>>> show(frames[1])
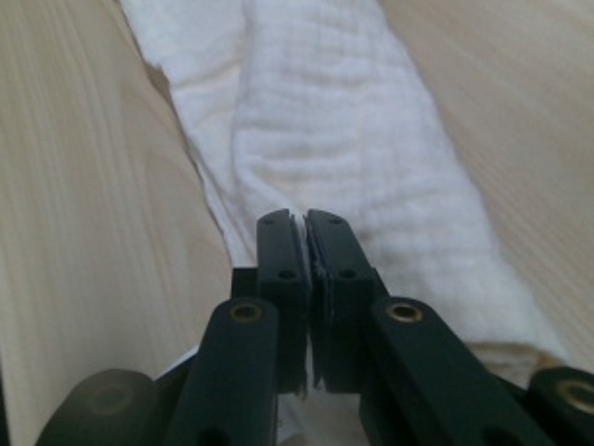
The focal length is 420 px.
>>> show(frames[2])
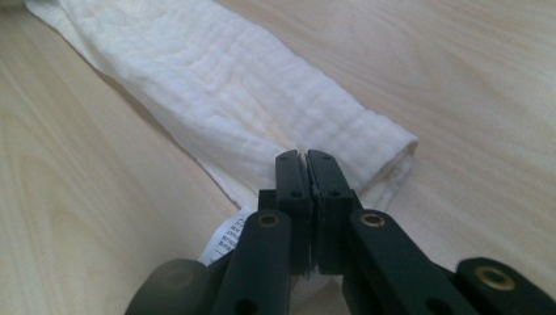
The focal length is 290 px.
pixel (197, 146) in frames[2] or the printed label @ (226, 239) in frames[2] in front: the printed label @ (226, 239) in frames[2]
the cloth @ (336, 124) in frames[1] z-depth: 5.0 inches
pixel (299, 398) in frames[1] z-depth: 3.7 inches
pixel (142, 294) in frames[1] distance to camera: 5.0 inches
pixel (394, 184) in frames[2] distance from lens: 3.8 inches
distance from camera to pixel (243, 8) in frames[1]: 7.1 inches
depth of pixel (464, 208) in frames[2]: 4.2 inches
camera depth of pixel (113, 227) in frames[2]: 4.9 inches
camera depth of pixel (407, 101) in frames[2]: 5.2 inches
